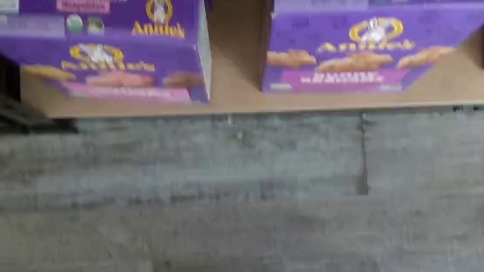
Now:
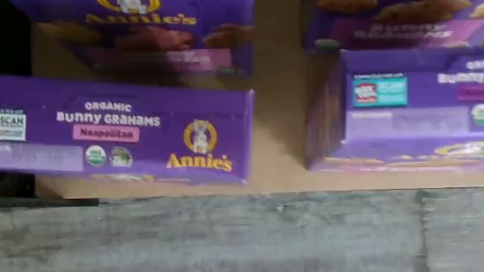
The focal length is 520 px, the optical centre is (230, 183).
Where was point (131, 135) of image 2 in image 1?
[103, 7]
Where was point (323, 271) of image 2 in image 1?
[277, 191]
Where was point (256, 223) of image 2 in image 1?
[219, 150]
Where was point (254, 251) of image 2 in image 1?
[217, 174]
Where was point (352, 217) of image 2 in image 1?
[303, 144]
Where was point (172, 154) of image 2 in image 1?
[136, 22]
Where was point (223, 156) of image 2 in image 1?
[177, 24]
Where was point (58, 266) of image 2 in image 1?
[40, 188]
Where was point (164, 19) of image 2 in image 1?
out of view
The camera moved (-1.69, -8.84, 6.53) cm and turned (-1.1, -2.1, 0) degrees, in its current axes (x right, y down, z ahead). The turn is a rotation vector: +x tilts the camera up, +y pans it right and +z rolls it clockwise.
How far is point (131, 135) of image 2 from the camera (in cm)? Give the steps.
Same point in image 1: (103, 7)
Lens distortion: small
Corrected for the turn = (103, 7) rotated by (1.1, 2.1, 0) degrees = (122, -3)
Disparity in y = -3 - 135 = -138 px
Pixels from centre = -3 - 183 = -186 px
Depth = (focal length * move down - pixels from centre * move ahead) / disparity = (520 * (-8.84) - (-186) * 6.53) / (-138) = (-4596.8 - (-1214.58)) / (-138) = -3382.22 / (-138) = 24.5 cm
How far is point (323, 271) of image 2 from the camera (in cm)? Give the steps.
Same point in image 1: (277, 191)
Lens distortion: small
Corrected for the turn = (277, 191) rotated by (1.1, 2.1, 0) degrees = (296, 181)
Disparity in y = 181 - 271 = -90 px
Pixels from centre = 181 - 183 = -2 px
Depth = (focal length * move down - pixels from centre * move ahead) / disparity = (520 * (-8.84) - (-2) * 6.53) / (-90) = (-4596.8 - (-13.06)) / (-90) = -4583.74 / (-90) = 50.9 cm
